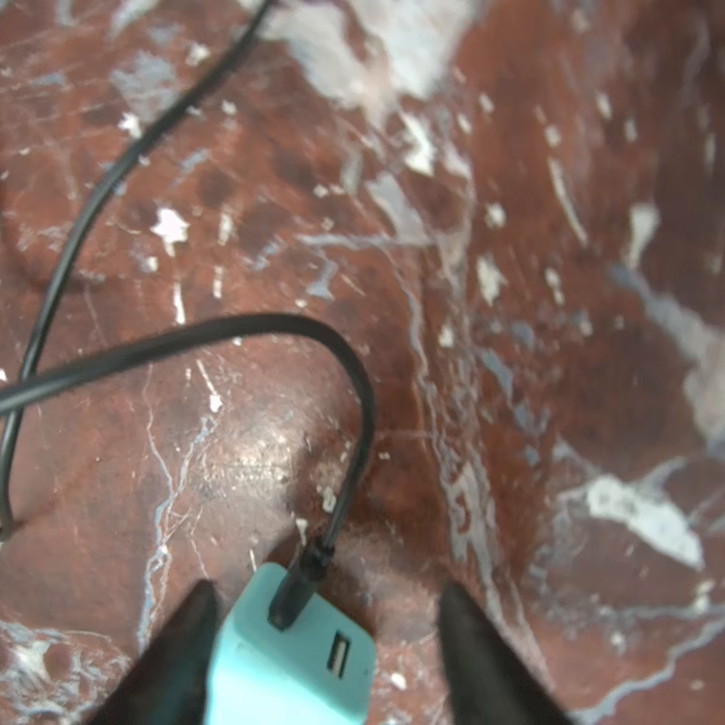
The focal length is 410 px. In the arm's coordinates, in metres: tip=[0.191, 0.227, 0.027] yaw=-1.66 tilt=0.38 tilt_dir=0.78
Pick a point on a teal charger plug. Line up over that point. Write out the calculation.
Teal charger plug: pixel (292, 652)
Going straight down, the gripper lands at: (348, 543)
Offset right in the image ≈ -0.009 m
Offset up in the image ≈ -0.016 m
Image right, in the arm's axes = (cos(yaw), sin(yaw)) = (cos(-1.66), sin(-1.66)) = (-0.089, -0.996)
Image up, in the arm's axes = (-sin(yaw), cos(yaw)) = (0.996, -0.089)
Move = offset right × image right + offset up × image up = -0.009 × (-0.089, -0.996) + (-0.016) × (0.996, -0.089) = (-0.015, 0.010) m
Target = tip + move = (0.191, 0.227) + (-0.015, 0.010) = (0.176, 0.237) m
Distance to move = √((-0.015)² + 0.010²) = 0.018 m
Lined up to begin with (within 0.02 m)? 0.018 < 0.02, so yes
